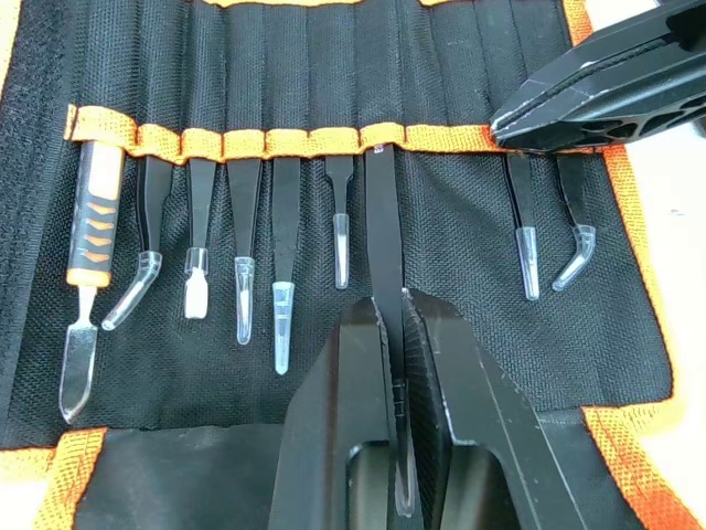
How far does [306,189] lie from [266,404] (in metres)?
0.064

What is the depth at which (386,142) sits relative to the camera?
0.446 ft

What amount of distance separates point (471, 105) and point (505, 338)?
0.077m

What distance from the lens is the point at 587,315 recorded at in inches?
5.08

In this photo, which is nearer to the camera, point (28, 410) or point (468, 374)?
point (468, 374)

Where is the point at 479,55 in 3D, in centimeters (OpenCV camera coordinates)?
(4.4, -7.3, 15.3)

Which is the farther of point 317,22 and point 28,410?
point 317,22

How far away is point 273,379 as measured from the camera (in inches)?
4.58

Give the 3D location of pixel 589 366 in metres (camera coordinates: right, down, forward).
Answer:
(0.068, 0.029, 0.124)

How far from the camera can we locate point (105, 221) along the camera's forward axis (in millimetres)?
120

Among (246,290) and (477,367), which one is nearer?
(477,367)

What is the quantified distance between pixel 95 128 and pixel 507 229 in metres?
0.126

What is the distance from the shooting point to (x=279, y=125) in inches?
5.46

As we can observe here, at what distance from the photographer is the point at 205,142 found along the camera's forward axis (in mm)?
132

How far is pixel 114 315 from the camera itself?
0.379 ft

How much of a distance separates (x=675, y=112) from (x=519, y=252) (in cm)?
5.9

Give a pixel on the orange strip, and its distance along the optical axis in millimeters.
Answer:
[290, 141], 136 millimeters

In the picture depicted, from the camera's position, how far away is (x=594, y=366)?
124mm
